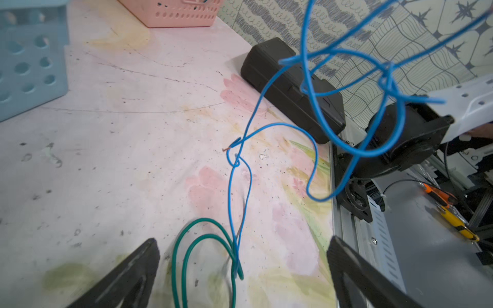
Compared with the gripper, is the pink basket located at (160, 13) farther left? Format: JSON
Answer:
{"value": true}
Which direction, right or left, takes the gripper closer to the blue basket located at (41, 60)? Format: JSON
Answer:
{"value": "left"}
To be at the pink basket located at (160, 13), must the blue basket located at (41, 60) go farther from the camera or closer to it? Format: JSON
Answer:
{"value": "farther"}
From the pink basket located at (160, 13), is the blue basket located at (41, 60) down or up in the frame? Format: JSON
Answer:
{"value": "down"}
